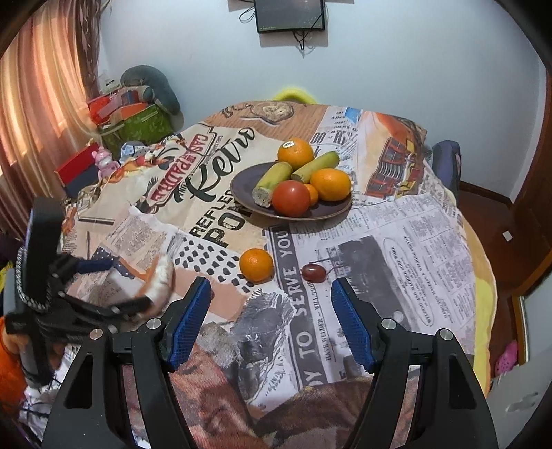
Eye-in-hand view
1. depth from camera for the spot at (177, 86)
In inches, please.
49.1in.
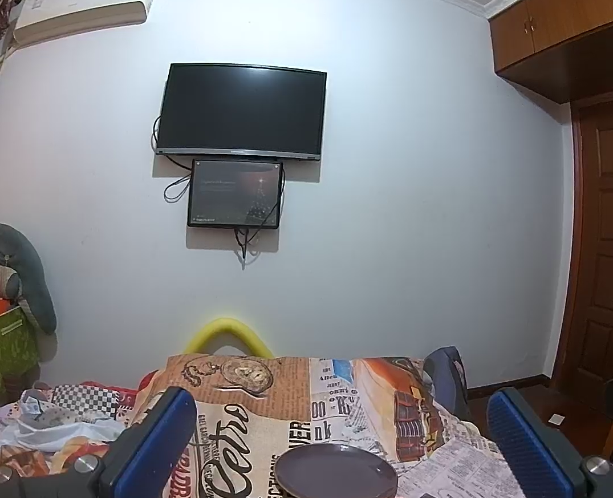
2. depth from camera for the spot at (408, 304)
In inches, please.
67.4in.
